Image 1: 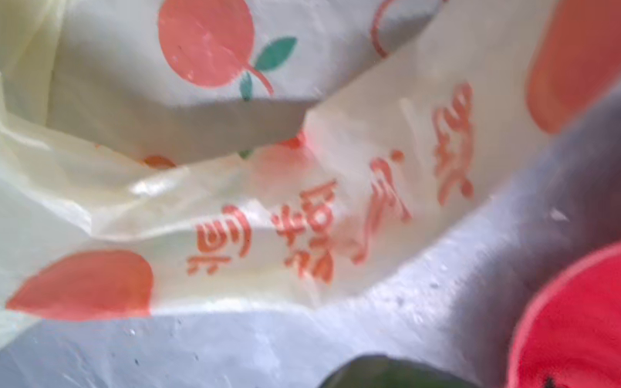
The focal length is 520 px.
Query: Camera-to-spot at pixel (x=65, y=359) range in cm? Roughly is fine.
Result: The depth is 31 centimetres.
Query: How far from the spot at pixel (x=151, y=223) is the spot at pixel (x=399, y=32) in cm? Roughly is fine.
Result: Roughly 11 centimetres.
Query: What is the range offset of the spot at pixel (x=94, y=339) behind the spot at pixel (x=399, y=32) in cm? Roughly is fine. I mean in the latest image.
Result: The spot at pixel (x=94, y=339) sits 10 centimetres further back.
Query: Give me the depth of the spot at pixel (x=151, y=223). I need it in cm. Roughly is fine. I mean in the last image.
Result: It's roughly 20 centimetres from the lens.
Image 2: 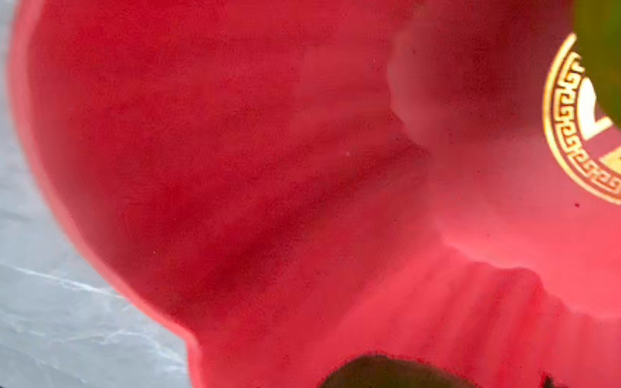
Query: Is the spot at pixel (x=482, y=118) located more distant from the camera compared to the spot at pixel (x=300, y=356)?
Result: No.
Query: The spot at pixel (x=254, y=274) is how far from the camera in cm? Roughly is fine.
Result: Estimated at 13 centimetres.
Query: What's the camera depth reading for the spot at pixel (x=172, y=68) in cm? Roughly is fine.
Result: Roughly 11 centimetres.
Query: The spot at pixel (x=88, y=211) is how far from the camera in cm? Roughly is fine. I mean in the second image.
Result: About 11 centimetres.
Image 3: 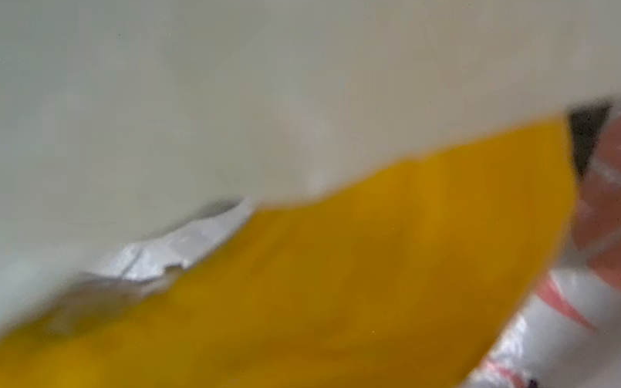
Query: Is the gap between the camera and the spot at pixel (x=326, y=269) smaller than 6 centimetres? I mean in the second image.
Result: No.
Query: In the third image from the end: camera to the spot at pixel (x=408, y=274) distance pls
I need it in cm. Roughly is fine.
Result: I'd say 22 centimetres.
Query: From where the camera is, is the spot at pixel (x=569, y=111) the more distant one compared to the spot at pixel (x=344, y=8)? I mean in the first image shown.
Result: No.
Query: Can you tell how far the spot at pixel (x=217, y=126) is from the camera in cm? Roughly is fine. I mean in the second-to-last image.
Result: The depth is 12 centimetres.
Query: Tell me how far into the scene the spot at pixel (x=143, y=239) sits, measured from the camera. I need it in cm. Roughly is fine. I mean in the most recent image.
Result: It's about 12 centimetres away.
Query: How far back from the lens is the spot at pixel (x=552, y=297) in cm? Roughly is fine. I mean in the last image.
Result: Depth: 12 centimetres.
